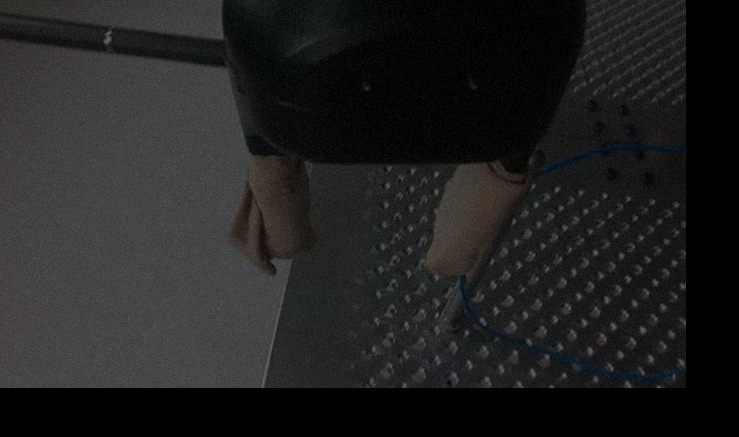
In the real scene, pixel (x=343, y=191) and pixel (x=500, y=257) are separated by 131 millimetres, point to point.
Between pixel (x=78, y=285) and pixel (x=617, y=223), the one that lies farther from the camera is pixel (x=617, y=223).
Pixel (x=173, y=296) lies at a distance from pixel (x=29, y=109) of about 242 millimetres.
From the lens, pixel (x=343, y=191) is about 396 millimetres away.
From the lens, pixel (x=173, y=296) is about 328 millimetres away.
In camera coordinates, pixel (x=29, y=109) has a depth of 432 millimetres.
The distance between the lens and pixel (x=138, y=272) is 338 millimetres.
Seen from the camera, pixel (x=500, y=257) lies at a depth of 366 millimetres.
